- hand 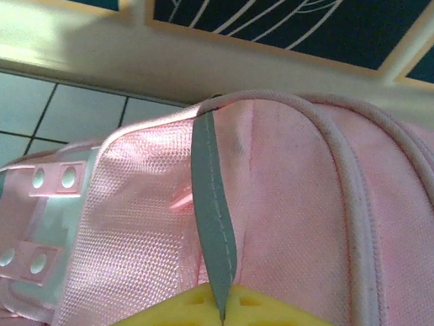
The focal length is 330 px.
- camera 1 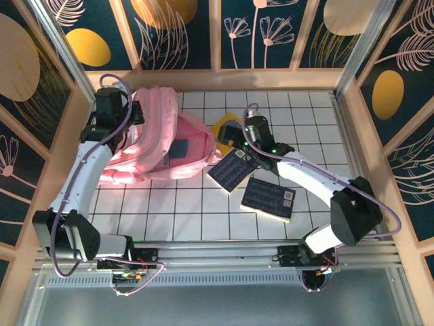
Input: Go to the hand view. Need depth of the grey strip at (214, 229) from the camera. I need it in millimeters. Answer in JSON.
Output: {"answer_mm": 98}
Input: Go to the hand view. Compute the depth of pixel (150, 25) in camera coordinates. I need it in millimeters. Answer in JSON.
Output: {"answer_mm": 425}
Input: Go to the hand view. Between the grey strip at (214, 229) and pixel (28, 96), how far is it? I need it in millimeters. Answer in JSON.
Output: {"answer_mm": 450}
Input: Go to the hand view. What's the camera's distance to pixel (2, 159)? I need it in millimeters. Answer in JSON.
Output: {"answer_mm": 393}
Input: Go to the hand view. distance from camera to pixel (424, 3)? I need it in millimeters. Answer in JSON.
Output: {"answer_mm": 387}
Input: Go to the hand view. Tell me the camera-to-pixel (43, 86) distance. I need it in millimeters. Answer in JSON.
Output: {"answer_mm": 467}
